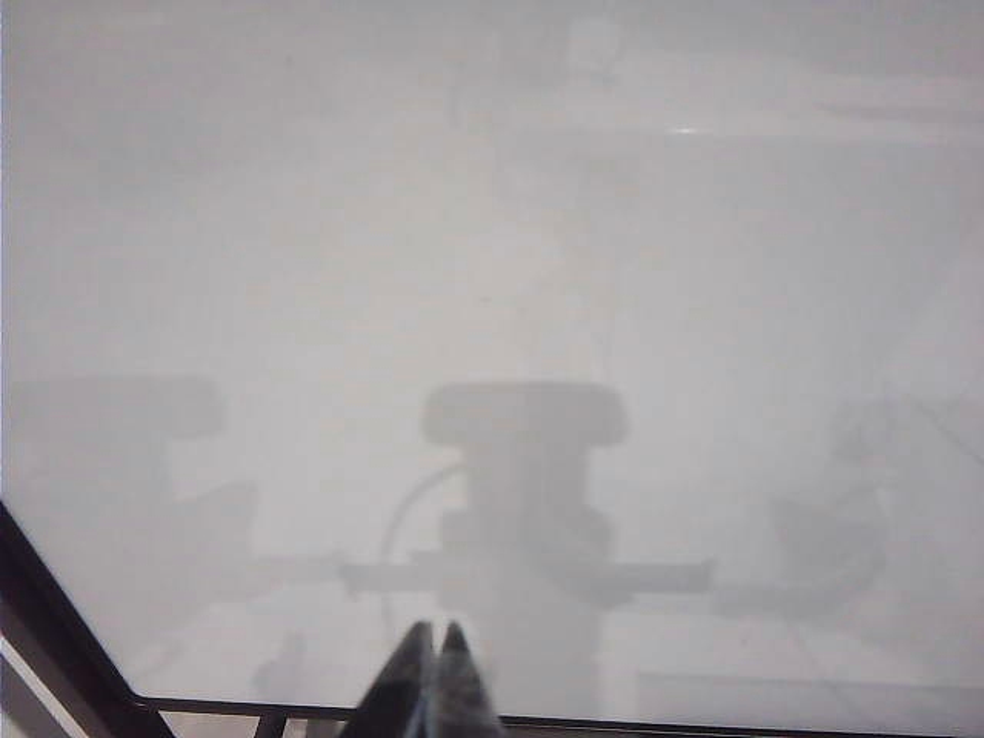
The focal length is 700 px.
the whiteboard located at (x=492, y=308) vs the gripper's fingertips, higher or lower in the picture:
higher
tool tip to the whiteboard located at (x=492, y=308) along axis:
16 centimeters
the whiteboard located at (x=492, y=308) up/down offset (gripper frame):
2 centimeters down
